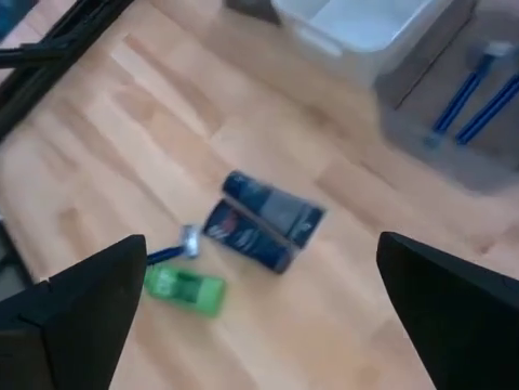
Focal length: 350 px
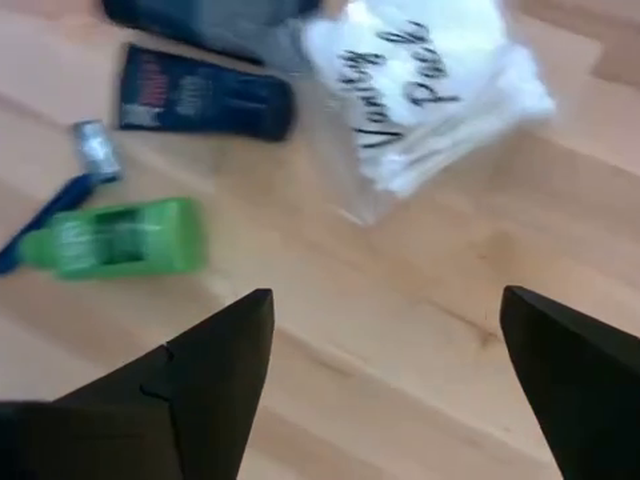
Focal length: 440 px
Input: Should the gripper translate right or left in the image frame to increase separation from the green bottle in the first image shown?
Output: right
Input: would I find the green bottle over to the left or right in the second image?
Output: left
